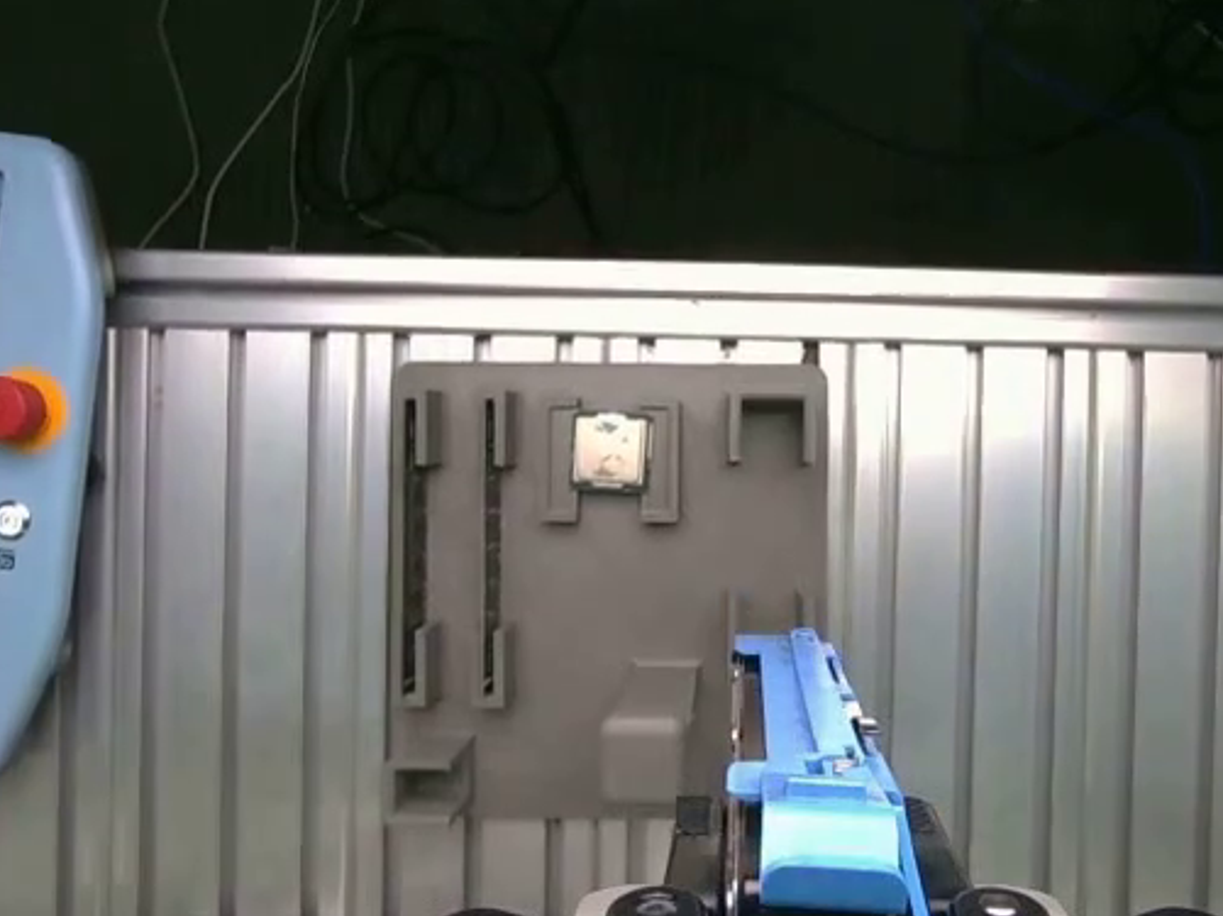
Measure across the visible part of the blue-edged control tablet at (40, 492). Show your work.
True size ≈ 25.4 cm
Opposite edges: (40, 140), (40, 699)
Size in the image = 699 − 140 = 559 px
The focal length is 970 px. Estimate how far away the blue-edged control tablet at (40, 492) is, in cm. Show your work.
Distance = focal length × true size ÷ size in the image = 970 × 25.4 ÷ 559 = 44.1 cm
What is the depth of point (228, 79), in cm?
129.5
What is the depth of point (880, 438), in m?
0.47
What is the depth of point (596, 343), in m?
0.47
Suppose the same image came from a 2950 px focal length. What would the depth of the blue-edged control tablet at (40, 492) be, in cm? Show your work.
Distance = focal length × true size ÷ size in the image = 2950 × 25.4 ÷ 559 = 134.0 cm
